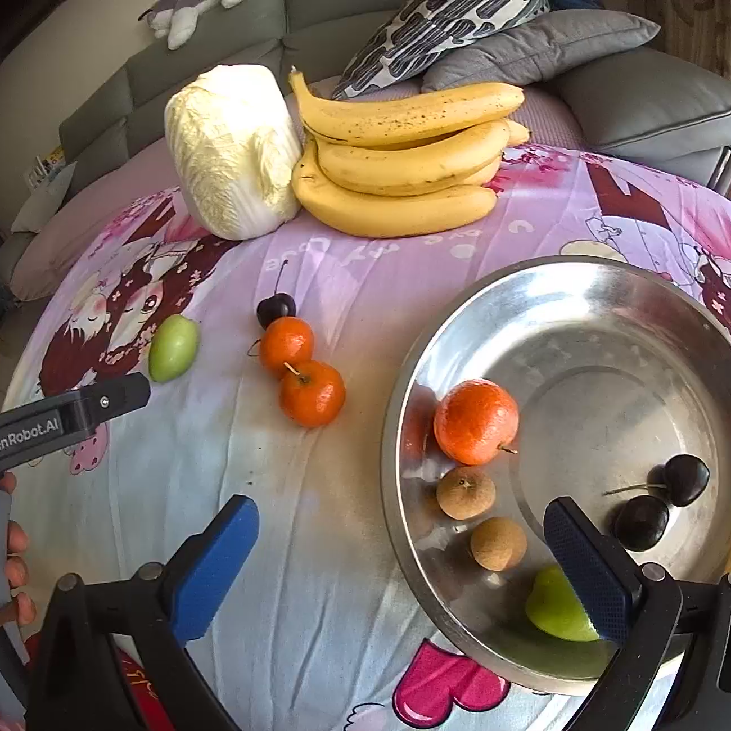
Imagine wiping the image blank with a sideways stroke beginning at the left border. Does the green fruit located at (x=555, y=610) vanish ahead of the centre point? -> no
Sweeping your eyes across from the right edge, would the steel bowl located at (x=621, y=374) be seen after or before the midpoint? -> before
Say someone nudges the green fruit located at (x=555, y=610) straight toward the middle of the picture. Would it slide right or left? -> left
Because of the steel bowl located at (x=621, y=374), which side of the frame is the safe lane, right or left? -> left
